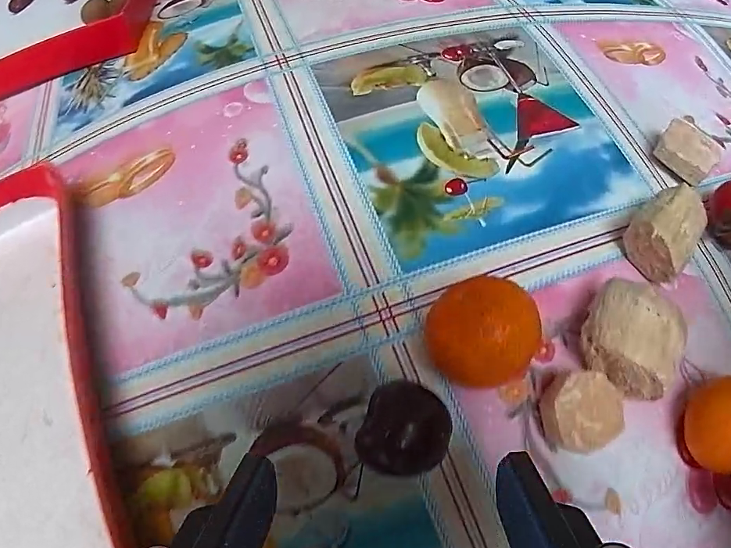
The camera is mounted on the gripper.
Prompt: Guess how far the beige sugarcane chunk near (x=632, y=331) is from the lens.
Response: 13.3 centimeters

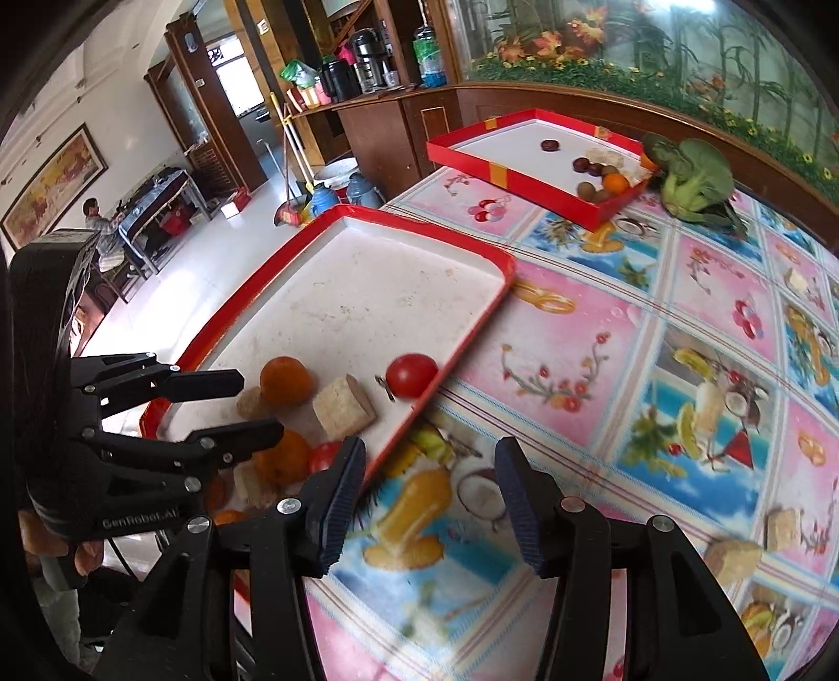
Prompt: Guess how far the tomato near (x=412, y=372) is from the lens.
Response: 18.9 centimeters

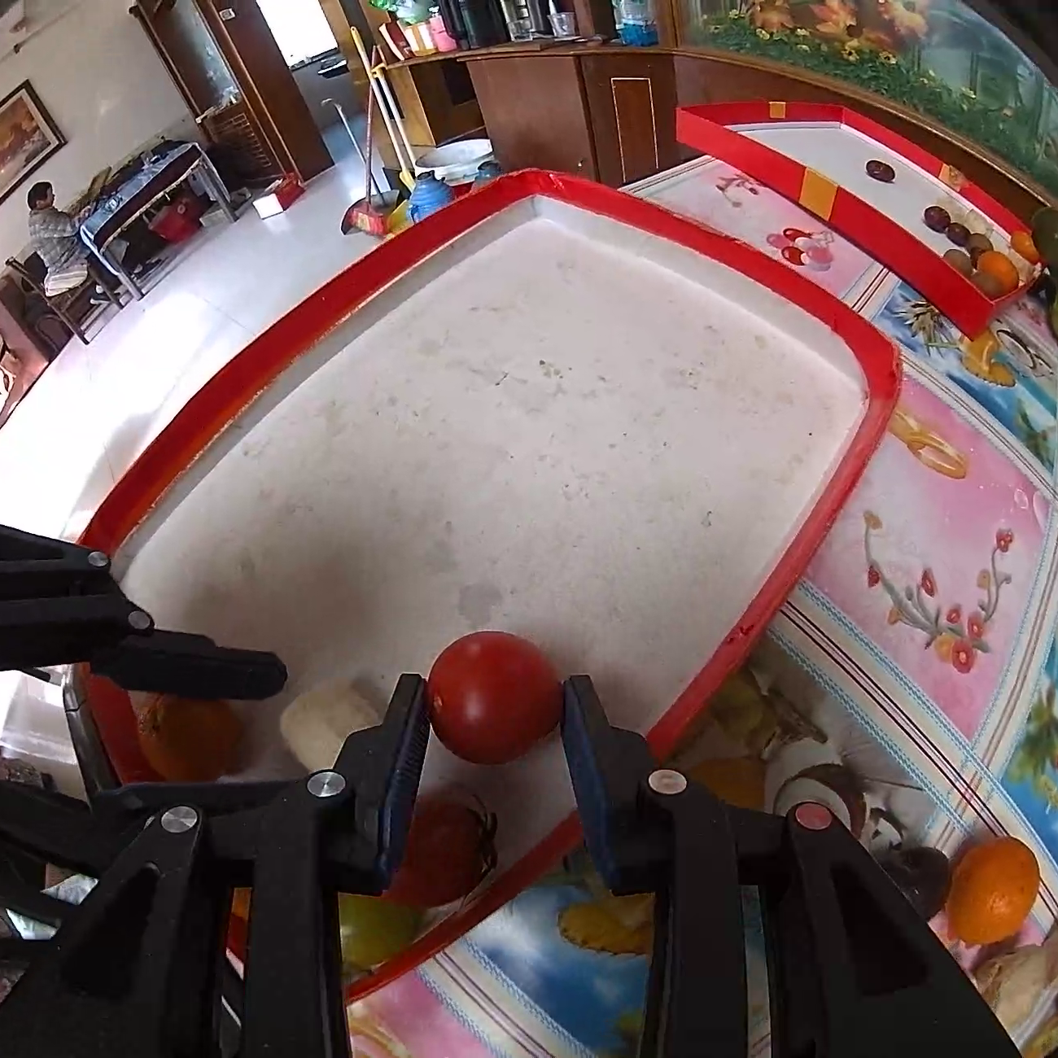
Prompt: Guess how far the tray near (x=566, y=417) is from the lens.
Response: 16.9 centimeters

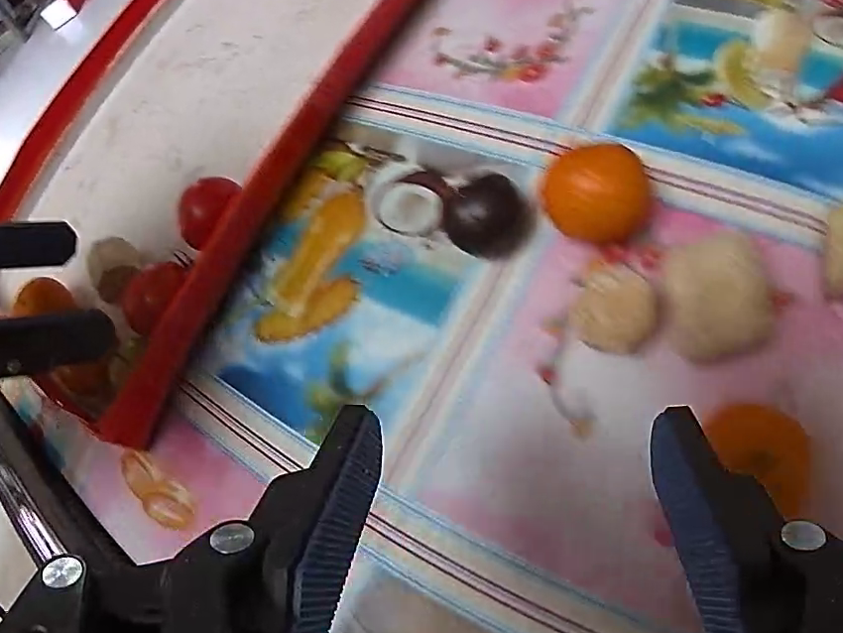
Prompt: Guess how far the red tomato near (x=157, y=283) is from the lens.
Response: 21.2 centimeters

